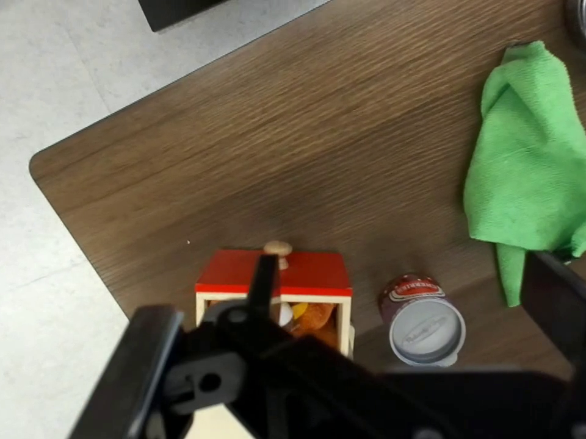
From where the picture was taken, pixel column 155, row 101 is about 0.382 metres away.
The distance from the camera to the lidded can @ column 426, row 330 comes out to 0.377 metres.
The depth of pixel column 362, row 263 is 0.414 metres.
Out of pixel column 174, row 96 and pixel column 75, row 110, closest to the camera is pixel column 174, row 96.
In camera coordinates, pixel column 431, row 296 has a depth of 0.368 metres.
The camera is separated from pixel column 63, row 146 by 0.400 metres.
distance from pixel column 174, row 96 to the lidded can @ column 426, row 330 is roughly 0.290 metres
